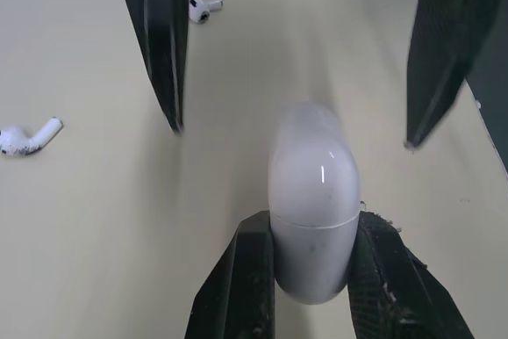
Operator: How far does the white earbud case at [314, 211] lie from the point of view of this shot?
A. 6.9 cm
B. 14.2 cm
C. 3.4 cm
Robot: A
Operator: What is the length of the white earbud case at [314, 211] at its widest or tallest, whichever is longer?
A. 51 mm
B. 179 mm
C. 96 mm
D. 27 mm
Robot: A
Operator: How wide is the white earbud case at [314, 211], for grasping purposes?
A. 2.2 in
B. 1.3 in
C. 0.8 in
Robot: C
